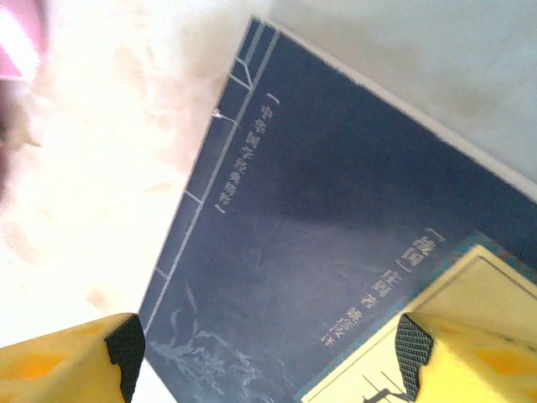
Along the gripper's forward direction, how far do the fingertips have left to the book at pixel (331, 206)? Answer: 22 millimetres
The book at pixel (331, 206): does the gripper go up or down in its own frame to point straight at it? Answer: up
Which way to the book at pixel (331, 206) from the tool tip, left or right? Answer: right
